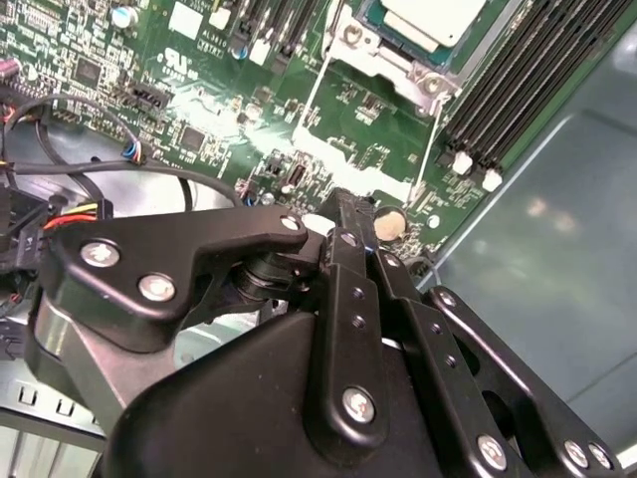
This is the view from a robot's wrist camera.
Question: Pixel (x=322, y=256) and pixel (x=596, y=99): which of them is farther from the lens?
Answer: pixel (x=596, y=99)

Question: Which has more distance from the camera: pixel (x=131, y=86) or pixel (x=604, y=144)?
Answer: pixel (x=131, y=86)

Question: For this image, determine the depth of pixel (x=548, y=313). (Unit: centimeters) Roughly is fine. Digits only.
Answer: 16

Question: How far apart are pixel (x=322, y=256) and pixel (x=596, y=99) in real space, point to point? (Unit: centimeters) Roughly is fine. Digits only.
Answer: 17

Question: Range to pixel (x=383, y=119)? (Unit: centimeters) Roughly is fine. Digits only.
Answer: 21

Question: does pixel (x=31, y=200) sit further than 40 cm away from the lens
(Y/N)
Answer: N

